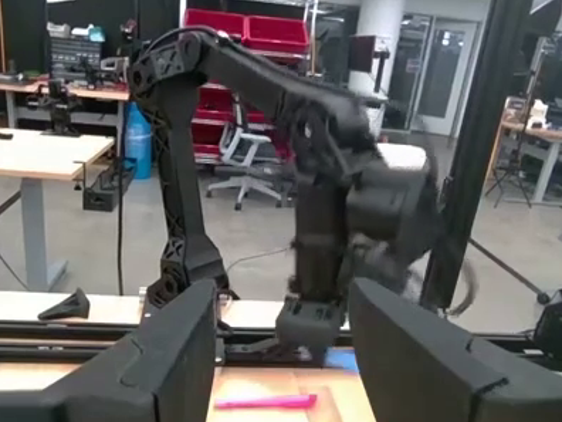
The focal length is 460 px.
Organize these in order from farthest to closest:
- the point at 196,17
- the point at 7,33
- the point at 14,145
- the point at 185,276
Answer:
the point at 196,17 → the point at 7,33 → the point at 14,145 → the point at 185,276

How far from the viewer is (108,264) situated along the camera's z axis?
8.548ft

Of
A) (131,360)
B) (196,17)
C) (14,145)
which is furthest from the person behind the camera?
(196,17)

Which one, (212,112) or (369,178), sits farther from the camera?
(212,112)

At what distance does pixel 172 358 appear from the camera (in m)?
0.07

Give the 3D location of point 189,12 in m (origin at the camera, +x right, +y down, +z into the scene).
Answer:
(-0.888, -1.912, 4.403)

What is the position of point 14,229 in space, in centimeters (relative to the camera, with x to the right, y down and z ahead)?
(-171.9, 11.9, 282.8)

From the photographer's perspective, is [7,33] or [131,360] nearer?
[131,360]

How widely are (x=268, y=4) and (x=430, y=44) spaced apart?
1.71m

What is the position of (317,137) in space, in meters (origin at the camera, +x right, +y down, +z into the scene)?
(0.031, -0.065, 0.415)

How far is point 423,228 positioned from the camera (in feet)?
1.36

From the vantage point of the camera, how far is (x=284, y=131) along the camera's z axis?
0.44m

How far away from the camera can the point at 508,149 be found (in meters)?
4.94

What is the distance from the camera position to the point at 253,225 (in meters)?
3.60

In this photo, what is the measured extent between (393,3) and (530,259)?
276.4cm

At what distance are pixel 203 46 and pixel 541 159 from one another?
5.16m

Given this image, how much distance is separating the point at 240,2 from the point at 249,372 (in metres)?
4.51

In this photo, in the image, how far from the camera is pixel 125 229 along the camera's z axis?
312.0 cm

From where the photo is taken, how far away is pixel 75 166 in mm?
1782

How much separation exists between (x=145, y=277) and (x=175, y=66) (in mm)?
2178

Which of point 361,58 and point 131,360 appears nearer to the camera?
point 131,360

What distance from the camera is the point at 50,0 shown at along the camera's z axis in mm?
3954

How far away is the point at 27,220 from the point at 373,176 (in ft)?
6.74
